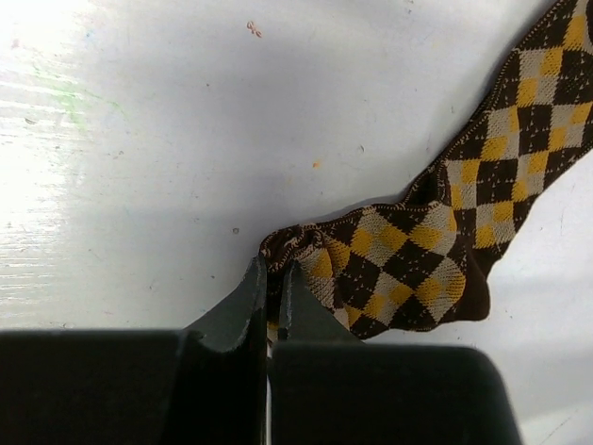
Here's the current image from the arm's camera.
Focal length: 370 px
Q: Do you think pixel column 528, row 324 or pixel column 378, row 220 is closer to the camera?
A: Pixel column 378, row 220
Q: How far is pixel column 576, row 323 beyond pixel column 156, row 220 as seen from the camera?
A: 0.161 m
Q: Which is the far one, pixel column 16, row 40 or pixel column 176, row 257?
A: Pixel column 176, row 257
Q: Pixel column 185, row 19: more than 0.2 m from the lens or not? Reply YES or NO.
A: NO
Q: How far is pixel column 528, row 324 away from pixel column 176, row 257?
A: 0.263 m
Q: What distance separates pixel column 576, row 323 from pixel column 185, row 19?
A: 0.358 m
